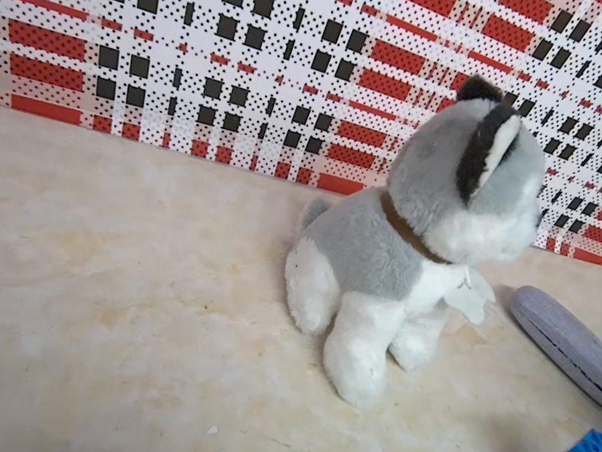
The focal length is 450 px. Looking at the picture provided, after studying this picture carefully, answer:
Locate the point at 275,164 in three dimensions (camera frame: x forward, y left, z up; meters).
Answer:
(0.603, 0.031, 0.074)

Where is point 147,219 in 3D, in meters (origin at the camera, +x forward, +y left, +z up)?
(0.431, 0.141, 0.004)

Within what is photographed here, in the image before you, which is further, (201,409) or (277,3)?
(277,3)

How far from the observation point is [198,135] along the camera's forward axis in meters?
0.565

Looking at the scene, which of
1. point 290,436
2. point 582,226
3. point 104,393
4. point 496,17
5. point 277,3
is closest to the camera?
point 104,393

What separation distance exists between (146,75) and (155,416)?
353mm

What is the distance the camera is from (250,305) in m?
0.396

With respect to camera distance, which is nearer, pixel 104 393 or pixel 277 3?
pixel 104 393

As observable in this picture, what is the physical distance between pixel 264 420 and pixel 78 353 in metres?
0.134

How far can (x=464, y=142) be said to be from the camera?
11.41 inches

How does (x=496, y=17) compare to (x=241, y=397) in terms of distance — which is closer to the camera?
(x=241, y=397)

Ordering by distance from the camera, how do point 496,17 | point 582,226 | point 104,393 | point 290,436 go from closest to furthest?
point 104,393 → point 290,436 → point 496,17 → point 582,226

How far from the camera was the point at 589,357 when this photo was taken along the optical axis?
1.501 ft

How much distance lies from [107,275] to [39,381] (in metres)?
0.095

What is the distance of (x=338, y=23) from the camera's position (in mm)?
501

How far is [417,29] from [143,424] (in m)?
0.459

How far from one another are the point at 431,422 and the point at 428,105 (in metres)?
0.368

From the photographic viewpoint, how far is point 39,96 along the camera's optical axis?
50.7cm

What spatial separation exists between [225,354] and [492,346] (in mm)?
293

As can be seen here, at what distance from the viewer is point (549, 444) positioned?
395mm

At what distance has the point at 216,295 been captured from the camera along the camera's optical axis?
15.39 inches

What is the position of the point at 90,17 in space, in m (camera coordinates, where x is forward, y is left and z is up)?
(0.467, 0.205, 0.191)

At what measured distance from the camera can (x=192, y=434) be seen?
0.973 feet
